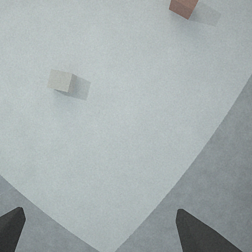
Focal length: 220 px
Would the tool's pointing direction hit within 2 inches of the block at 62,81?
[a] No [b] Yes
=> [a]
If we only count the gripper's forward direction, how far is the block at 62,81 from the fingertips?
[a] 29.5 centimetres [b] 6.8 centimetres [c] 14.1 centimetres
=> [a]
